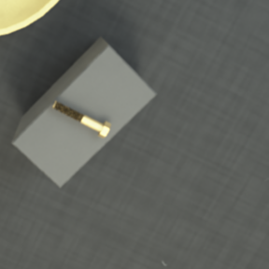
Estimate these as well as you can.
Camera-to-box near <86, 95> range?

about 29.4 cm

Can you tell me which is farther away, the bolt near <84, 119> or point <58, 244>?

point <58, 244>

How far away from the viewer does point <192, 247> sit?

about 40.4 cm

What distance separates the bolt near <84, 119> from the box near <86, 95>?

about 1.4 cm

